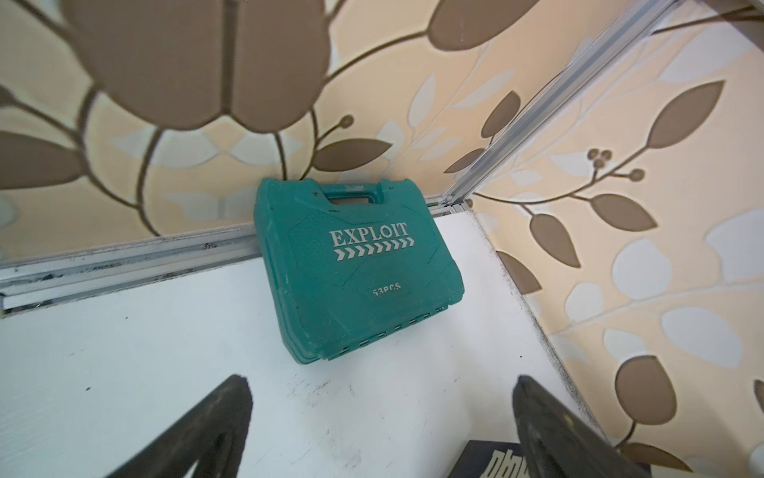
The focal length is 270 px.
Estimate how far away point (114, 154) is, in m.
0.199
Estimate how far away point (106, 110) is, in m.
0.174
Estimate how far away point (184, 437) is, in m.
0.067
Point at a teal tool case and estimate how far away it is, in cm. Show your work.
Position in the image: (355, 270)
Opposite edges: (341, 184), (379, 339)
Size in the image = √((379 − 341)² + (339 − 184)²) = 160 px
True size ≈ 19.3 cm
Distance = focal length × true size ÷ size in the image = 270 × 19.3 ÷ 160 = 32.6 cm
